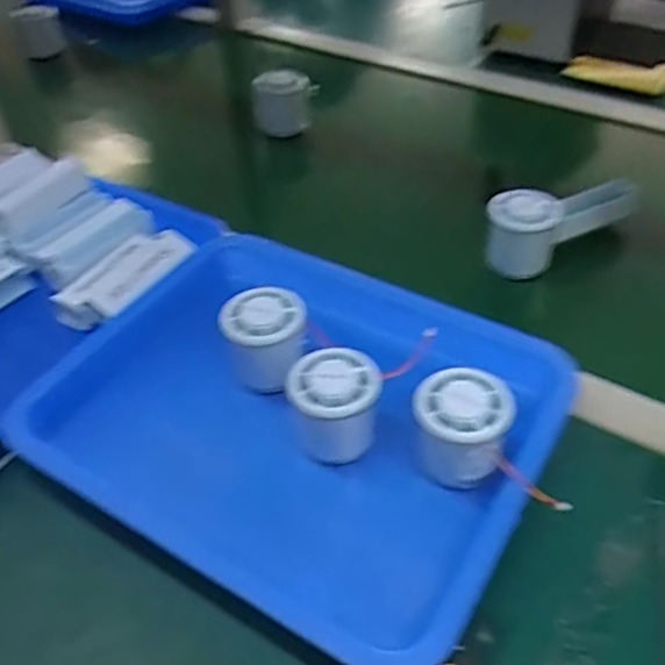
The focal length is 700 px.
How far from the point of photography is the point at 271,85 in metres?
0.788

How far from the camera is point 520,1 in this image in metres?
0.876

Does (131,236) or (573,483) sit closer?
(573,483)

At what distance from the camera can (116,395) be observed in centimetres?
53.6

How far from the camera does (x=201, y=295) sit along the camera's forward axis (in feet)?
1.889

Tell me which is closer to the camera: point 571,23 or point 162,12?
point 571,23

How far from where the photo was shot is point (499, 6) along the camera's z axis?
897 mm

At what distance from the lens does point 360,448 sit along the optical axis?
1.540 ft

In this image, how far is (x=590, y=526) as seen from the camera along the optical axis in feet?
1.393

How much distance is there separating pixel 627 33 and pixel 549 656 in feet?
2.953

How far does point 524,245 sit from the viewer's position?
1.957 feet

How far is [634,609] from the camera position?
1.299 ft

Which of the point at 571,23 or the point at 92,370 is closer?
the point at 92,370

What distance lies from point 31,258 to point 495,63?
24.54 inches

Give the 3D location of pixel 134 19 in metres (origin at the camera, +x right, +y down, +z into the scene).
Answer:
(-0.322, -0.510, 1.137)

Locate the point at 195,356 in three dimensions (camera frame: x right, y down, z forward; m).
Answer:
(-0.111, 0.019, 0.567)

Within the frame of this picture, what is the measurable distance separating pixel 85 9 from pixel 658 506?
3.544ft

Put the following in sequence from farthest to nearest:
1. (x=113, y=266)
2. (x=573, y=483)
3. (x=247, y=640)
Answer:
(x=113, y=266) > (x=573, y=483) > (x=247, y=640)

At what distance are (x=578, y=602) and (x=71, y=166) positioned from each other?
563mm

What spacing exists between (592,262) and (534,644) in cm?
38.0

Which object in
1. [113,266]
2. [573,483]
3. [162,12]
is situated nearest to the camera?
[573,483]

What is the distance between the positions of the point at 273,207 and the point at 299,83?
0.232 meters

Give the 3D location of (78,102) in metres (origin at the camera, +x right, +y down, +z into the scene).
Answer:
(-0.413, -0.373, 1.137)
